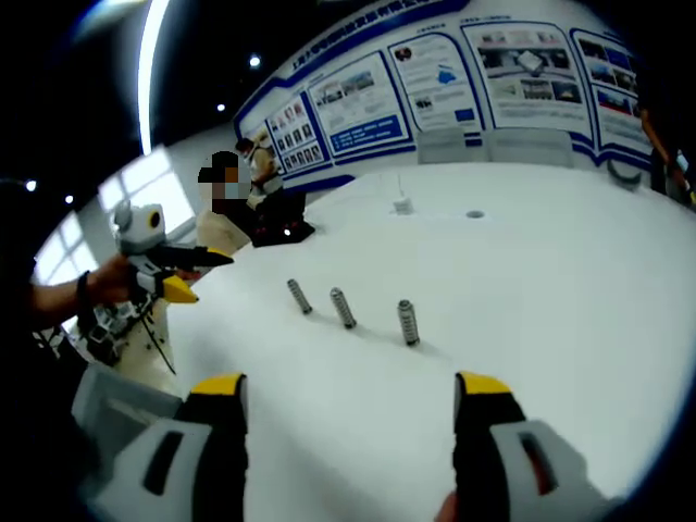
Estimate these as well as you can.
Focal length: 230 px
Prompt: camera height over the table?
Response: around 19.8 centimeters

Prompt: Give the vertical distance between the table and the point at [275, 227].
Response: around 4.7 centimeters

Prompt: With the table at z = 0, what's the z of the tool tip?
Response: around 8.4 centimeters

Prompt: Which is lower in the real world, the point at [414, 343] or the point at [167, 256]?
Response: the point at [414, 343]

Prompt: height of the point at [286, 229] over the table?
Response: around 3.6 centimeters

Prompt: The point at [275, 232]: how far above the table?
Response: around 3.3 centimeters

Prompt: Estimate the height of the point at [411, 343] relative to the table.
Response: around 0.0 centimeters

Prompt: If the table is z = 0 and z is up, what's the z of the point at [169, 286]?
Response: around 14.2 centimeters

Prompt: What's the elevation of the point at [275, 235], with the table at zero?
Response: around 2.7 centimeters

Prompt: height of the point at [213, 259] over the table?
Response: around 12.4 centimeters

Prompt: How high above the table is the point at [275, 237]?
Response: around 2.0 centimeters

